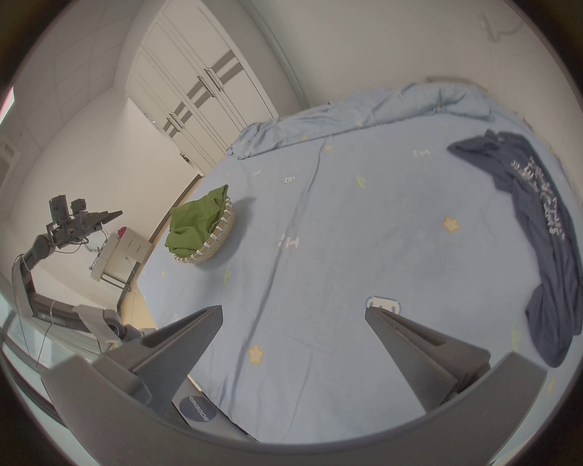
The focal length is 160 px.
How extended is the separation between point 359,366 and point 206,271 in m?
0.444

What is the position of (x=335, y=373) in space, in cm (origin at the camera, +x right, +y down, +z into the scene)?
(6.5, 20.4, 17.6)

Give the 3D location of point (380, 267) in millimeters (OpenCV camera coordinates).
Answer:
(150, 58, 239)

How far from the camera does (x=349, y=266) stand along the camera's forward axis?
265mm

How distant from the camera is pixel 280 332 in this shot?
24.8 cm

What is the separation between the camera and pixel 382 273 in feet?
0.763

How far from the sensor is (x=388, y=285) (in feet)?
0.711

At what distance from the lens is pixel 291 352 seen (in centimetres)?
22.0

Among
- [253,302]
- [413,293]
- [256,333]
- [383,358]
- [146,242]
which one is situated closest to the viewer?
[383,358]

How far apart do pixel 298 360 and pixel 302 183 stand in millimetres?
439

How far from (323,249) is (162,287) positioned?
64.8 cm

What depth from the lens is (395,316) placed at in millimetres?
69

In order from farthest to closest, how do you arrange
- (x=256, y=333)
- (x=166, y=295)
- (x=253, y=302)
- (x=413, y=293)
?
(x=166, y=295) → (x=253, y=302) → (x=256, y=333) → (x=413, y=293)

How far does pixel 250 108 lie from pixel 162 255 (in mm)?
1272

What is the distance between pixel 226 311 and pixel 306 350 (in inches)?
8.03

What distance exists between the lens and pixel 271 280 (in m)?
0.319

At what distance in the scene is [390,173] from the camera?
13.26 inches

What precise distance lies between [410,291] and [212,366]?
40.5 cm

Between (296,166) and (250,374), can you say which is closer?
(250,374)

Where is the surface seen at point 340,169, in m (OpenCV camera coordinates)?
(0.143, -0.184, 0.424)

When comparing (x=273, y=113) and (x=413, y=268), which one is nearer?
(x=413, y=268)

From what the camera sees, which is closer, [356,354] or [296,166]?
[356,354]

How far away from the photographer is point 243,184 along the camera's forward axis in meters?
0.651
